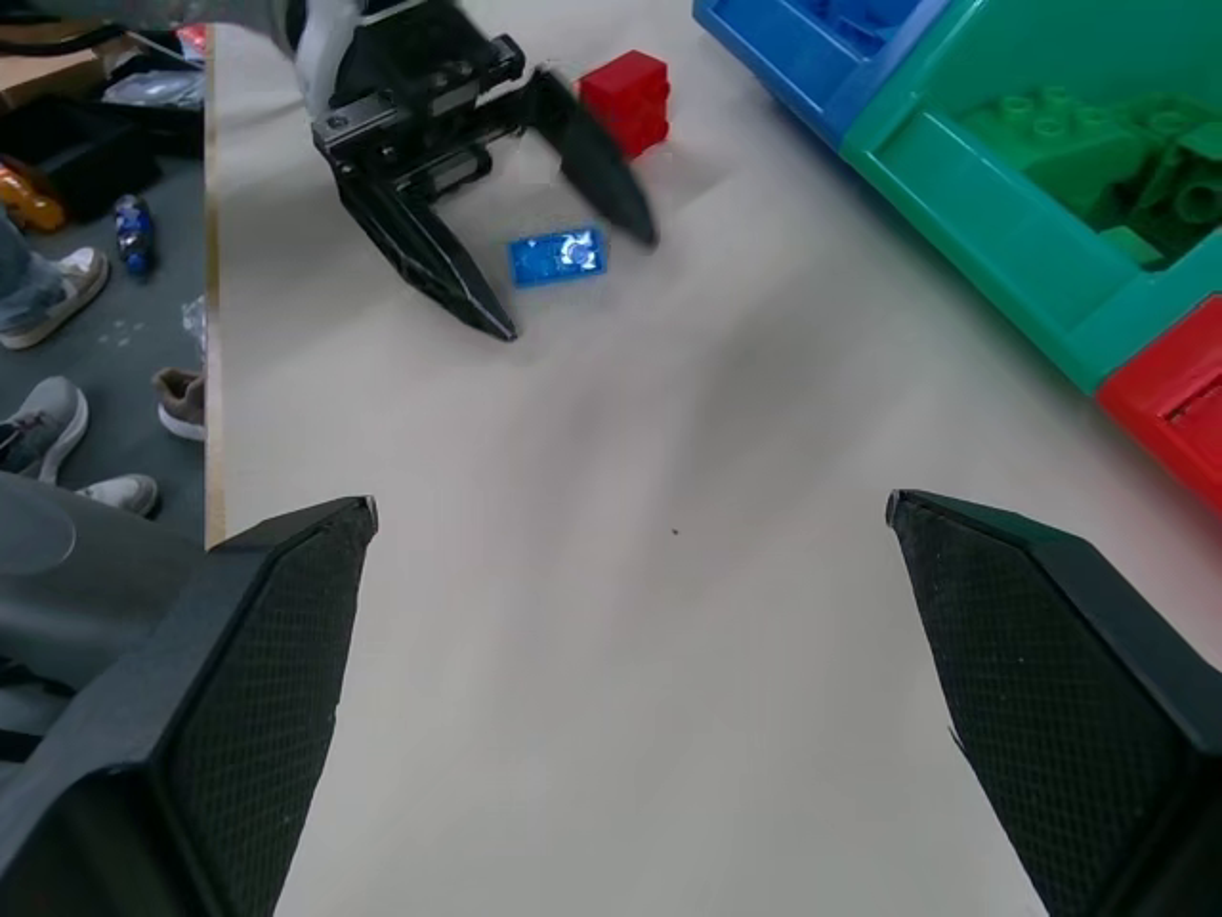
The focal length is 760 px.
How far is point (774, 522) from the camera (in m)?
0.21
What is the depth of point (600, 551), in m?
0.20
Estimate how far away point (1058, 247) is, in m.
0.20
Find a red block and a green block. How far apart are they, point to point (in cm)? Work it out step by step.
Red block: at (625, 90), depth ≈ 27.7 cm
Green block: at (1016, 209), depth ≈ 20.6 cm
Offset in the image plane ≈ 12.5 cm
Depth offset = 27.7 - 20.6 = 7.1 cm
Total distance = √(offset in the image plane² + depth offset²) = √(12.5² + 7.1²) = 14.4 cm
